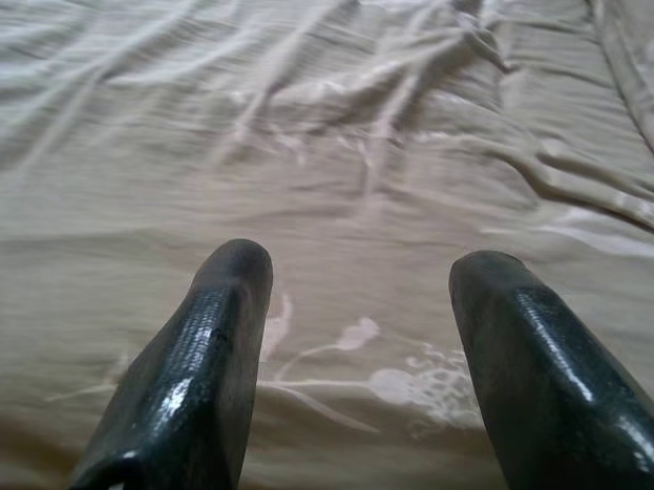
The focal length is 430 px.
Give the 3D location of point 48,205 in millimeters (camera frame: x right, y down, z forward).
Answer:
(-197, -28, 297)

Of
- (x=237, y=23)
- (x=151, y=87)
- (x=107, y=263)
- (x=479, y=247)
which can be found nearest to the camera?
(x=107, y=263)

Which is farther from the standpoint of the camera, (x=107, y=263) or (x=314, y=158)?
(x=314, y=158)

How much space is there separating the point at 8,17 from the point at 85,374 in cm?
34.9

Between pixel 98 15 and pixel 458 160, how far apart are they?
365 mm

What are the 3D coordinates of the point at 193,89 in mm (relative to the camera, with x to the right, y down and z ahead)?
(-115, -134, 361)

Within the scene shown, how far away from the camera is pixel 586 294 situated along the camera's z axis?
0.30 meters

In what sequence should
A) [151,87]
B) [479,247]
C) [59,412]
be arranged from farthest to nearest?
[151,87], [479,247], [59,412]

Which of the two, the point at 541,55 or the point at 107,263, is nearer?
the point at 107,263

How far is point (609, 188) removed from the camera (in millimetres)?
348

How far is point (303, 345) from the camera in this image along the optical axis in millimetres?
267

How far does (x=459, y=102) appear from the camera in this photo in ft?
1.28

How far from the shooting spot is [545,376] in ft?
0.20

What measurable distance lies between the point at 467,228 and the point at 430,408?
13.8 centimetres

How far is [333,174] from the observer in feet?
1.10

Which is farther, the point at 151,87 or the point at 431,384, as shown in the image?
the point at 151,87

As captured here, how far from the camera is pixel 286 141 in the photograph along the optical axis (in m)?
0.34

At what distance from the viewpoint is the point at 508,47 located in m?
0.45

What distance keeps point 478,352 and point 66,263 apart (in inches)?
10.98

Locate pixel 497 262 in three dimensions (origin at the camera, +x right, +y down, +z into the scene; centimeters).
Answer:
(3.7, 0.4, 9.0)

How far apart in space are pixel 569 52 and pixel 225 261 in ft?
1.66

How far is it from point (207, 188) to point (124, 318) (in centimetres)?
11.0

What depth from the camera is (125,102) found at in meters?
0.35
